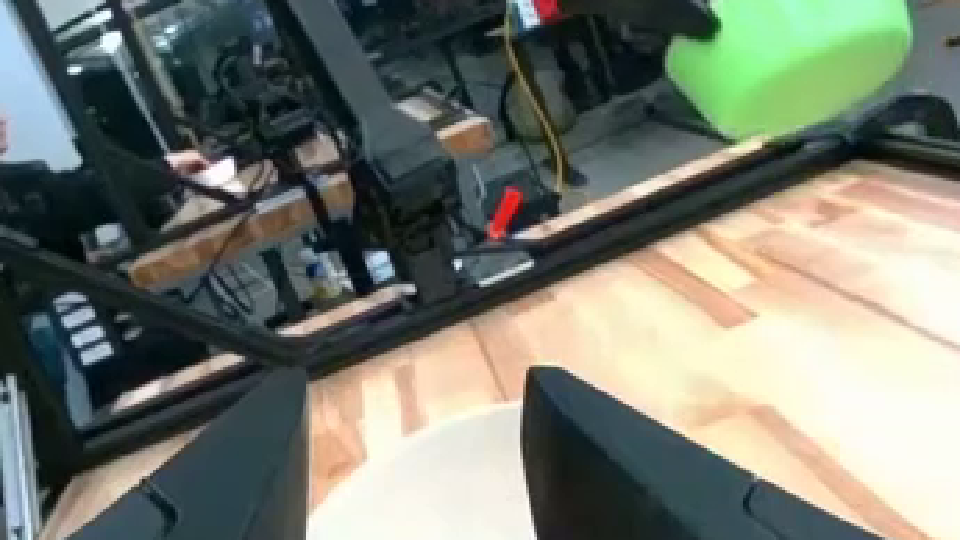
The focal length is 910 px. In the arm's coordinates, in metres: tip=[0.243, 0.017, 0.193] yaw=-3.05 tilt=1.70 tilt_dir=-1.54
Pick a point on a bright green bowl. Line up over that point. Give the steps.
Bright green bowl: pixel (805, 51)
Where the gripper would land: below the picture
Offset right in the picture ≈ 0.201 m
Offset up in the picture ≈ 0.324 m
Picture right, in the arm's axes = (cos(yaw), sin(yaw)) = (cos(-3.05), sin(-3.05)) = (-0.996, -0.091)
Picture up, in the arm's axes = (-sin(yaw), cos(yaw)) = (0.091, -0.996)
Move = offset right × picture right + offset up × picture up = 0.201 × (-0.996, -0.091) + 0.324 × (0.091, -0.996) = (-0.171, -0.341) m
Goal = tip + move = (0.243, 0.017) + (-0.171, -0.341) = (0.072, -0.324) m
Length of the move = √((-0.171)² + (-0.341)²) = 0.381 m
Already lined up (within 0.02 m)? 0.381 ≥ 0.02, so no
